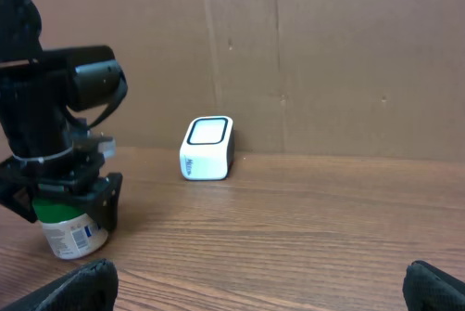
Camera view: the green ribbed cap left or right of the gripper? Left
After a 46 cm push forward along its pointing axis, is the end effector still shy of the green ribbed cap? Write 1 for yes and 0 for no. 0
